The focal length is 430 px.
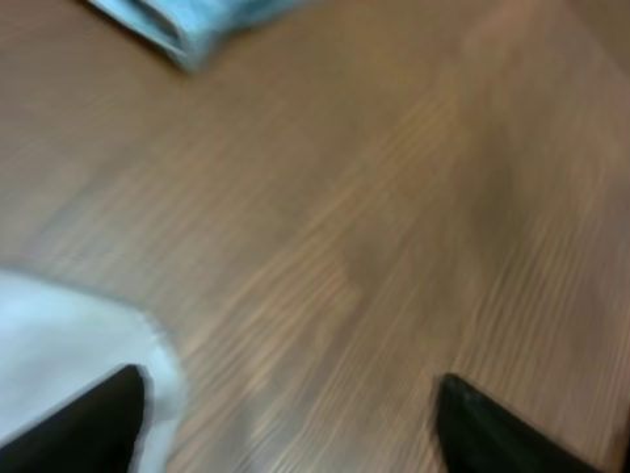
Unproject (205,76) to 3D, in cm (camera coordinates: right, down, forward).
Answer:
(-8.1, -11.7, 30.9)

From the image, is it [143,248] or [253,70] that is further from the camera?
[253,70]

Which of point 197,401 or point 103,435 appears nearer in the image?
point 103,435

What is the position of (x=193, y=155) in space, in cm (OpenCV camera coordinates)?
(-8.4, -5.5, 28.9)

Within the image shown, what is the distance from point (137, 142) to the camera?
274 millimetres

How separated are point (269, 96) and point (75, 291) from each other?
0.20m

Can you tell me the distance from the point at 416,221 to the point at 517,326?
0.433ft

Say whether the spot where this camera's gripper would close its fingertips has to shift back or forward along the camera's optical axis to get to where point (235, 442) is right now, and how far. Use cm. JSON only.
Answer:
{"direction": "forward", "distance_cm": 15.7}

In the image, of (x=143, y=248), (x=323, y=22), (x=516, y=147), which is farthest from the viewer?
(x=516, y=147)

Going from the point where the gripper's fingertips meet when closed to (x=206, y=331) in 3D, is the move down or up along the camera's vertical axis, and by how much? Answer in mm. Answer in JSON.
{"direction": "down", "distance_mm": 25}

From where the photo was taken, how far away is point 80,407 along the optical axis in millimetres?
69

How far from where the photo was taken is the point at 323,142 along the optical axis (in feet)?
1.12

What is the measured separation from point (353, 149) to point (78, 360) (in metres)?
0.25

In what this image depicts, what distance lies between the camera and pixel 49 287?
0.23 meters

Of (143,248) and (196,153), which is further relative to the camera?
(196,153)

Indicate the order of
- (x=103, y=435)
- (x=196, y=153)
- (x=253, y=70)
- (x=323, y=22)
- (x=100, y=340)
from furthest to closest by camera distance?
(x=323, y=22)
(x=253, y=70)
(x=196, y=153)
(x=100, y=340)
(x=103, y=435)

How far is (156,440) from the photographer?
23.4 centimetres

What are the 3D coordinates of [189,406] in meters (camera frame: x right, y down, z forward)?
(-0.074, 0.100, 0.246)

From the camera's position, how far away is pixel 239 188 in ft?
0.98

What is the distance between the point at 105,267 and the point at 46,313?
3.9 centimetres

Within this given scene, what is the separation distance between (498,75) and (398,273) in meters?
0.28

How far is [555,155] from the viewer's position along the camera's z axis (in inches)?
18.86

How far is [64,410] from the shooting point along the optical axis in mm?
66

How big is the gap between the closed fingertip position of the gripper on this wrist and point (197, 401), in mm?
179

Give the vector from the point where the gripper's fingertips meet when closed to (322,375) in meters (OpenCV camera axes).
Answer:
(0.010, 0.060, 0.194)

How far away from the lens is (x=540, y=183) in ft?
1.49

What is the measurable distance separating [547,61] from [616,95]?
129 millimetres
